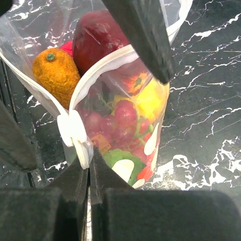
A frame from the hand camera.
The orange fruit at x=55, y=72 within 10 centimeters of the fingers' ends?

yes

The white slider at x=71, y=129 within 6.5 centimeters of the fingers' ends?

yes

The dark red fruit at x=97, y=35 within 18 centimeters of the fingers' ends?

yes

